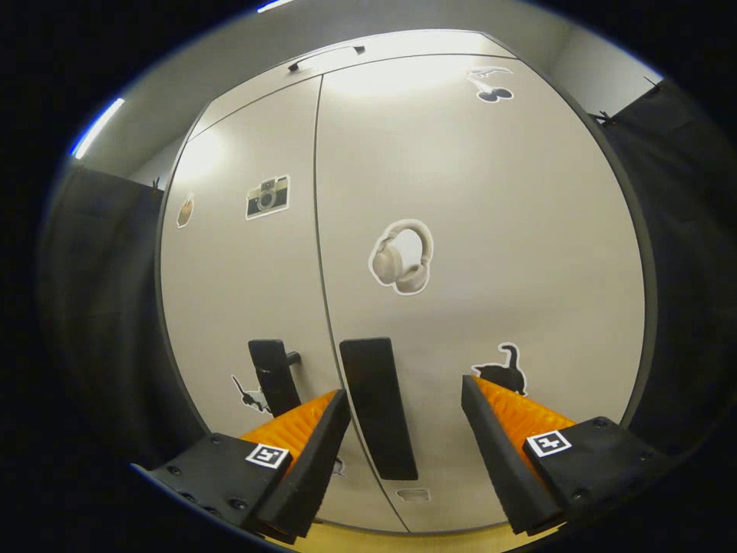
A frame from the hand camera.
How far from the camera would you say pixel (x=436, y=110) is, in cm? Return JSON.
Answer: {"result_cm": 17.8}
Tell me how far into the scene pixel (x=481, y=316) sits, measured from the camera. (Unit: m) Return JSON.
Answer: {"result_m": 0.164}
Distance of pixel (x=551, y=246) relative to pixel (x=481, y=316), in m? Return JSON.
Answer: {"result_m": 0.084}
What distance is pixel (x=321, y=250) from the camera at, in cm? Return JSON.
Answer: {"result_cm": 20.1}
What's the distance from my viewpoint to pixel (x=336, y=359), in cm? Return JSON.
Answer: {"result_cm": 19.6}
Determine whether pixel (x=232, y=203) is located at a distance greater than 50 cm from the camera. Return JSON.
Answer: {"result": false}
